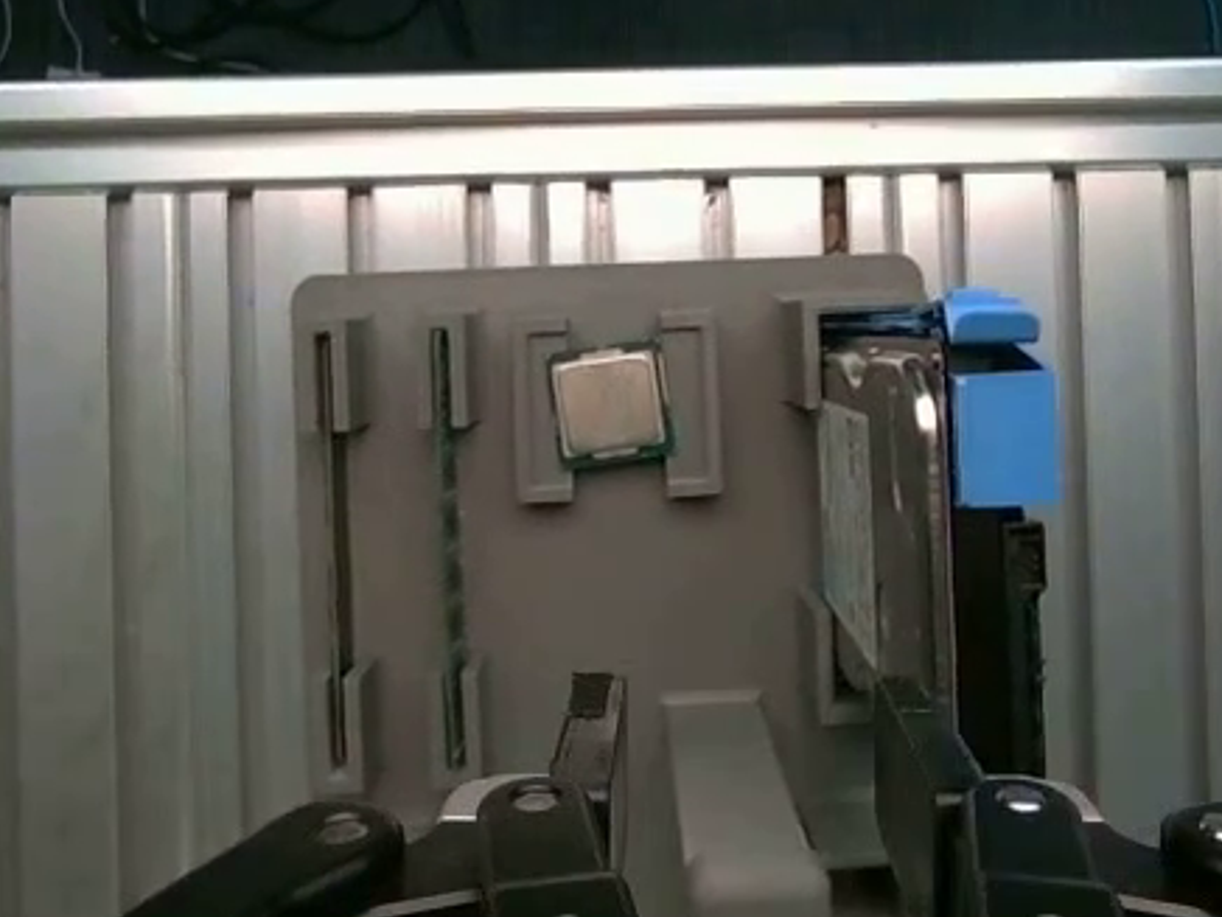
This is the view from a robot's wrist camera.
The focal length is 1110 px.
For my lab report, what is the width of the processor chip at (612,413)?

3.5 cm

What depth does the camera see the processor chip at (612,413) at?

35.2 cm

